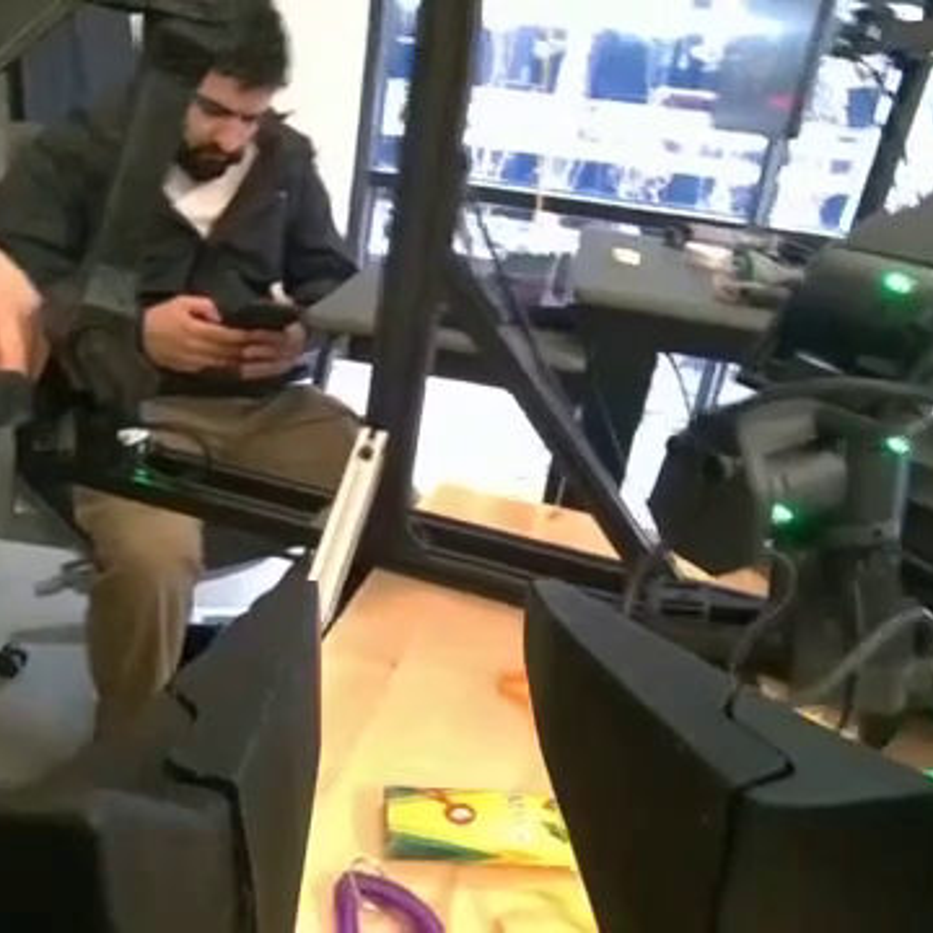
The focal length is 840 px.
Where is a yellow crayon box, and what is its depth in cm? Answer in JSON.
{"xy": [483, 828], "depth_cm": 39.2}
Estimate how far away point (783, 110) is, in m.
0.957
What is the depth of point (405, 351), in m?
0.559
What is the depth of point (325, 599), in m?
0.547
